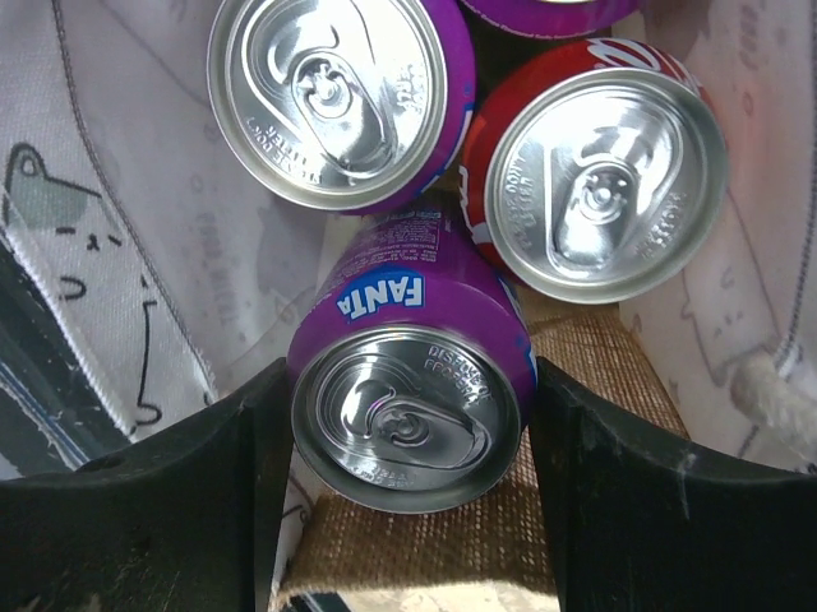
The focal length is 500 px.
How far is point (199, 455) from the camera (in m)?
0.078
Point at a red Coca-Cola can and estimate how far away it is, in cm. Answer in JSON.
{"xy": [594, 171], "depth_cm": 11.2}
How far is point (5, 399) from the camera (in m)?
0.309
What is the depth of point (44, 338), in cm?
29.1
